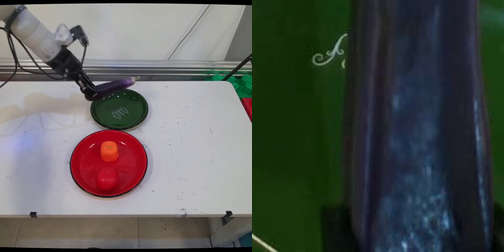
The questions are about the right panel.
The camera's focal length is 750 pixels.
Q1. Please estimate how far the eggplant at pixel column 417, row 89 lies from point column 364, row 4. Report lengths in mm. Leave out the unit.
A1. 24

Q2. Which of point column 308, row 164 or the eggplant at pixel column 417, row 89 is the shorter distance from the camera?
A2. eggplant at pixel column 417, row 89

Q3. When you look at this photo, can you tell me which of the two, point column 333, row 142 or point column 406, row 210, is positioned farther away from the camera that took it?
A3. point column 333, row 142

